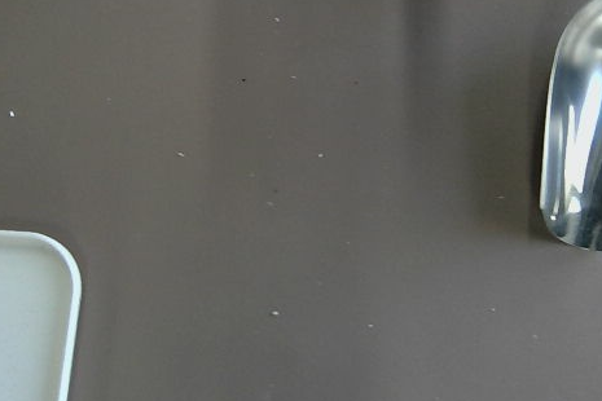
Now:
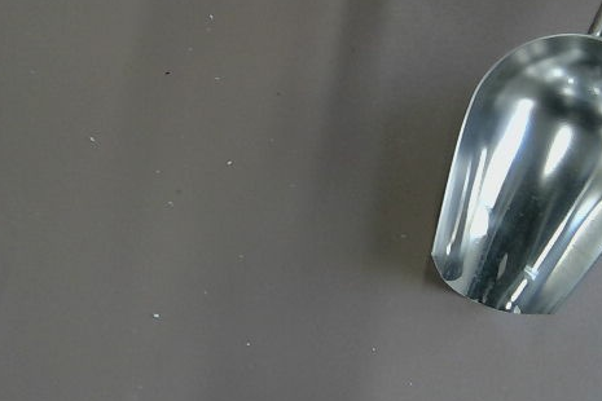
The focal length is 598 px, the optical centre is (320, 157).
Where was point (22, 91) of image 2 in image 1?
[102, 119]
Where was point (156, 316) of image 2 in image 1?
[275, 314]
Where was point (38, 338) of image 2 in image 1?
[162, 355]
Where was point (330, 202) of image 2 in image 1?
[425, 178]
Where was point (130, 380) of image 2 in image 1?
[261, 381]
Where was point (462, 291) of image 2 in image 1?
[570, 240]
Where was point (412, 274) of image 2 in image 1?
[516, 233]
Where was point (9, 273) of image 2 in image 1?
[122, 297]
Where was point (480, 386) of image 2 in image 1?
[601, 327]
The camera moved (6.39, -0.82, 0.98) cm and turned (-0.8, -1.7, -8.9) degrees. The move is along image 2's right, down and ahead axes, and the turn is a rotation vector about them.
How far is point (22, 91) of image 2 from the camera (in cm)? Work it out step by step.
In image 1: (102, 119)
Lens distortion: small
Without the rotation = (102, 119) rotated by (0.8, 1.7, 8.9) degrees = (131, 79)
Parallax in x = 131 - 22 = 109 px
Pixels from centre = 131 - 320 = -189 px
Depth = (focal length × move right - pixels from centre × move ahead) / parallax = (598 × 6.39 - (-189) × 0.98) / 109 = (3821.22 - (-185.22)) / 109 = 4006.44 / 109 = 36.8 cm
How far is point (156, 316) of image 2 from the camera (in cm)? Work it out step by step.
In image 1: (275, 314)
Lens distortion: small
Without the rotation = (275, 314) rotated by (0.8, 1.7, 8.9) degrees = (270, 297)
Parallax in x = 270 - 156 = 114 px
Pixels from centre = 270 - 320 = -50 px
Depth = (focal length × move right - pixels from centre × move ahead) / parallax = (598 × 6.39 - (-50) × 0.98) / 114 = (3821.22 - (-49)) / 114 = 3870.22 / 114 = 33.9 cm
